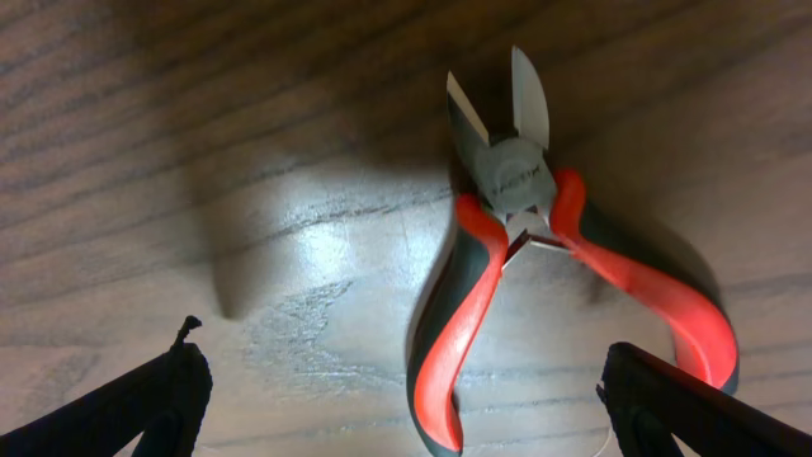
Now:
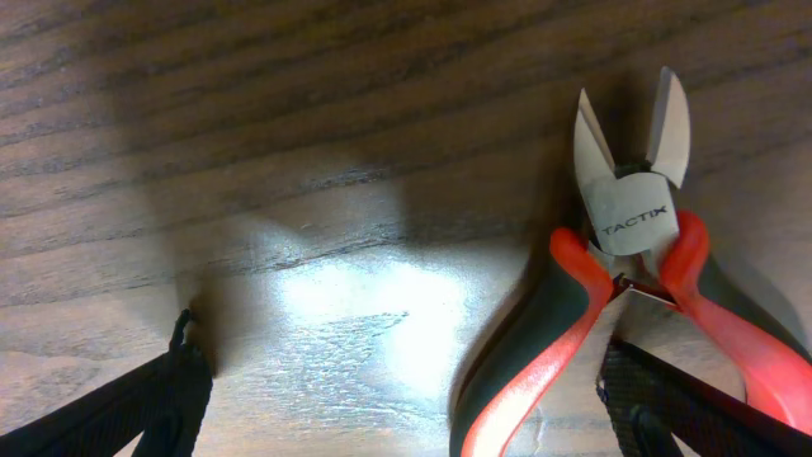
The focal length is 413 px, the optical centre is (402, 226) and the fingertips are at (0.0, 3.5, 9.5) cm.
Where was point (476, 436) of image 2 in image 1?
[422, 392]
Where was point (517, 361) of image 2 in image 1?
[444, 316]
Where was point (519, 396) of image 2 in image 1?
[450, 350]
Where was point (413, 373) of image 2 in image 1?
[367, 337]
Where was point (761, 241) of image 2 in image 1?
[652, 191]
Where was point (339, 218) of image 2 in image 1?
[276, 204]
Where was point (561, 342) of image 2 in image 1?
[474, 294]
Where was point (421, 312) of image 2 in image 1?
[364, 280]
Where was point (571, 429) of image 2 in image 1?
[521, 380]
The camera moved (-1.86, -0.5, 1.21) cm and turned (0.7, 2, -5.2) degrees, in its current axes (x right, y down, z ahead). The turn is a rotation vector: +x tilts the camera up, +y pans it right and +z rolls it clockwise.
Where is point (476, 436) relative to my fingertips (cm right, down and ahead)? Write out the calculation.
In image 1: (422, 392)
Lens distortion: small
With the camera's turn undone = (422, 392) rotated by (-0.7, -2, 5.2) degrees = (392, 398)
Shift in x = 392 - 476 = -84 px
Pixels from centre = 392 - 402 = -10 px
Depth = (focal length × move right - pixels from centre × move ahead) / shift = (413 × (-1.86) - (-10) × 1.21) / (-84) = (-768.18 - (-12.1)) / (-84) = -756.08 / (-84) = 9.0 cm
Right of the camera = (x - centre x) × depth / focal length = (476 - 402) × 9.0 / 413 = 1.6 cm
Down from the camera = (y - centre y) × depth / focal length = (436 - 226) × 9.0 / 413 = 4.6 cm
Offset = (right, down, depth) - fingertips = (1.6, 4.6, 9.0) - (0.0, 3.5, 9.5) = (1.6, 1.1, -0.5) cm
Would the fingertips close on that exact spot? yes
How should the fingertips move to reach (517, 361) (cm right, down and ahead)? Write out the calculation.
In image 1: (444, 316)
Lens distortion: small
With the camera's turn undone = (444, 316) rotated by (-0.7, -2, 5.2) degrees = (421, 324)
Shift in x = 421 - 517 = -96 px
Pixels from centre = 421 - 402 = 19 px
Depth = (focal length × move right - pixels from centre × move ahead) / shift = (413 × (-1.86) - 19 × 1.21) / (-96) = (-768.18 - 22.99) / (-96) = -791.17 / (-96) = 8.2 cm
Right of the camera = (x - centre x) × depth / focal length = (517 - 402) × 8.2 / 413 = 2.3 cm
Down from the camera = (y - centre y) × depth / focal length = (361 - 226) × 8.2 / 413 = 2.7 cm
Offset = (right, down, depth) - fingertips = (2.3, 2.7, 8.2) - (0.0, 3.5, 9.5) = (2.3, -0.8, -1.3) cm
Would the fingertips close on that exact spot? maybe
